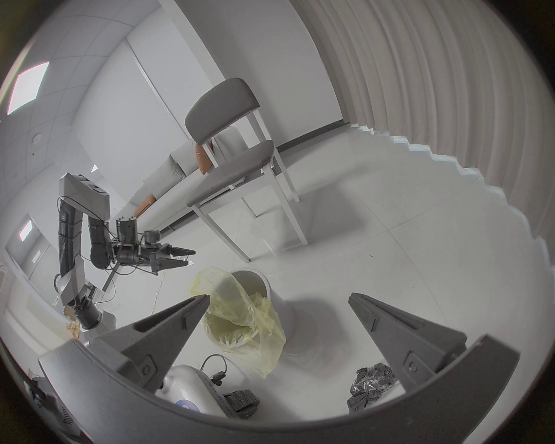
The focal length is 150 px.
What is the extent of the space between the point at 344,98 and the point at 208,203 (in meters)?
1.939

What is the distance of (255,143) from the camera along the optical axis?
1.265m

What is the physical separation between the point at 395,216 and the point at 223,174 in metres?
0.756

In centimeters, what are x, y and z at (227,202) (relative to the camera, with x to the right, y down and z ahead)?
(-18.8, -7.4, 55.0)

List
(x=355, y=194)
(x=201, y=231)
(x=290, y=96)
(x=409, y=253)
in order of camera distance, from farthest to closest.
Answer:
(x=290, y=96), (x=201, y=231), (x=355, y=194), (x=409, y=253)

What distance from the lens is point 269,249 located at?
0.788 m

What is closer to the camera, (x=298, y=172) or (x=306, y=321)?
(x=306, y=321)

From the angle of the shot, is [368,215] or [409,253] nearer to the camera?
[409,253]

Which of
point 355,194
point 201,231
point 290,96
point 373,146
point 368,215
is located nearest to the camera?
point 368,215

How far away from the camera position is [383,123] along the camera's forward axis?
1028 mm

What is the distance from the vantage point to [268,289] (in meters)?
0.352

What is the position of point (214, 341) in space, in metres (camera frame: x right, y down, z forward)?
(-0.155, 0.296, 0.293)

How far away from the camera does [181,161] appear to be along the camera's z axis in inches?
66.26

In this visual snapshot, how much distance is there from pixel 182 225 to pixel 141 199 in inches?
48.18

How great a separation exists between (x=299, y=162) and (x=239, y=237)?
38.45 inches

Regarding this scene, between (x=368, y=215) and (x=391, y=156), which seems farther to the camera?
(x=391, y=156)

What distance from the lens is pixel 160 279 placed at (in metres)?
1.098

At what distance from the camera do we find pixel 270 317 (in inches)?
11.35

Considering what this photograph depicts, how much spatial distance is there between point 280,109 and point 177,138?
1.489m

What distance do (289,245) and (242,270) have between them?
1.164 feet

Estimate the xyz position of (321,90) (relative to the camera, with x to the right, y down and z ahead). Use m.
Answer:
(0.580, -1.683, 1.490)

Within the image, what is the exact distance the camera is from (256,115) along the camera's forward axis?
2.139ft

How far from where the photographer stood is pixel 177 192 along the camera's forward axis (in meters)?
1.481
